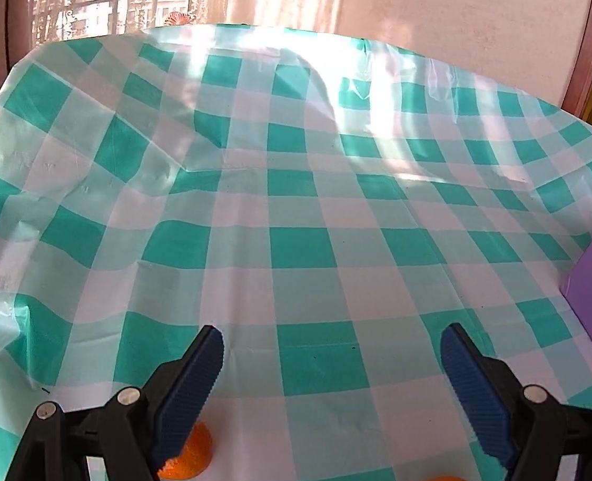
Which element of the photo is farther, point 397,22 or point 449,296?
point 397,22

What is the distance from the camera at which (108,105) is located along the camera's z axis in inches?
11.00

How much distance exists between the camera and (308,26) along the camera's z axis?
891 mm

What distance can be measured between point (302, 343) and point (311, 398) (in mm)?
43

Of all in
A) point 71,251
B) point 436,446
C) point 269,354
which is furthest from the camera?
point 71,251

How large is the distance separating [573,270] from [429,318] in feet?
0.645

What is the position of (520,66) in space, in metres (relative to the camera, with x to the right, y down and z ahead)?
(0.598, -0.488, 0.637)

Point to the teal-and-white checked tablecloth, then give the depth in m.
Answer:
(314, 236), 0.312 m

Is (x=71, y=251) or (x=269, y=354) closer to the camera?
(x=269, y=354)

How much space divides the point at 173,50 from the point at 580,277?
0.641 meters

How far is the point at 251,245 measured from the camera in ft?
0.960

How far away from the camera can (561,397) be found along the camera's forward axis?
7.01 inches

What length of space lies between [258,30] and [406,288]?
45.9cm

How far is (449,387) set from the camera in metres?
0.194

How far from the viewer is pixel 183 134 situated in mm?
377

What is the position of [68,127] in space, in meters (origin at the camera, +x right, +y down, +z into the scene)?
(-0.218, -0.105, 0.237)

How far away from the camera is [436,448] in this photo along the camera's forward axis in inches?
6.31

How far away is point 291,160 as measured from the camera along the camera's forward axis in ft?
1.409
